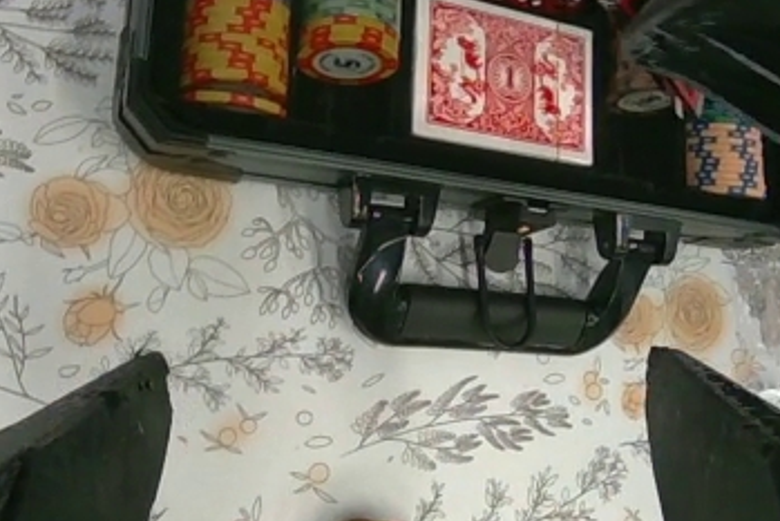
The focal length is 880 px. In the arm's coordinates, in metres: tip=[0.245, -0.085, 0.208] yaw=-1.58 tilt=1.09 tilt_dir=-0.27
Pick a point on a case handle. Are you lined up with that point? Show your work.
Case handle: at (398, 314)
Going straight down, the gripper lands at: (176, 393)
Gap right in the image ~ 0.083 m
Gap up in the image ~ 0.031 m
Image right, in the arm's axes = (cos(yaw), sin(yaw)) = (cos(-1.58), sin(-1.58)) = (-0.009, -1.000)
Image up, in the arm's axes = (-sin(yaw), cos(yaw)) = (1.000, -0.009)
Move = gap right * image right + gap up * image up = 0.083 * (-0.009, -1.000) + 0.031 * (1.000, -0.009) = (0.030, -0.083) m
Goal = tip + move = (0.245, -0.085) + (0.030, -0.083) = (0.275, -0.168) m
Length of the move = sqrt(0.030**2 + (-0.083)**2) = 0.088 m
Lined up (within 0.02 m)? 0.088 >= 0.02, so no
